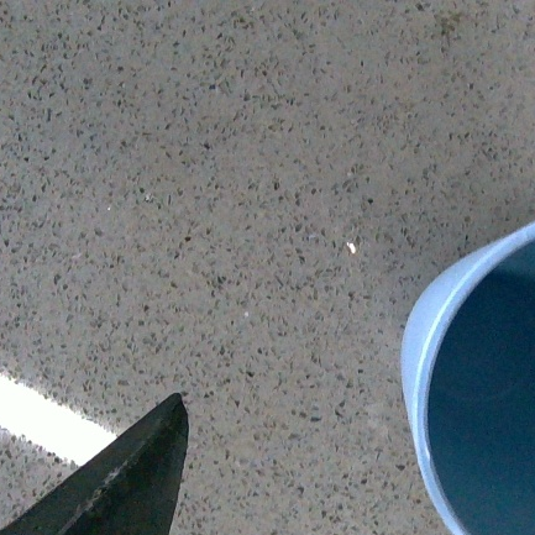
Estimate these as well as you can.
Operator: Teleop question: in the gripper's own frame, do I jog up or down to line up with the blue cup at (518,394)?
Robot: down
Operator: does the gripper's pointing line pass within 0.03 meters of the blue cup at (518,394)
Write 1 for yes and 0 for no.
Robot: 0
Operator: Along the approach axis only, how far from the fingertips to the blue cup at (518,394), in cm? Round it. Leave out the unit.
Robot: 7
